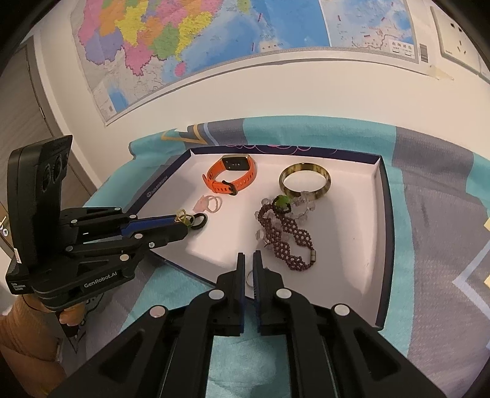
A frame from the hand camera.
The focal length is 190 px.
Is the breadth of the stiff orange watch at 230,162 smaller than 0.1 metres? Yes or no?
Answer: Yes
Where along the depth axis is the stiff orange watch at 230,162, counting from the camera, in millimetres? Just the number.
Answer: 260
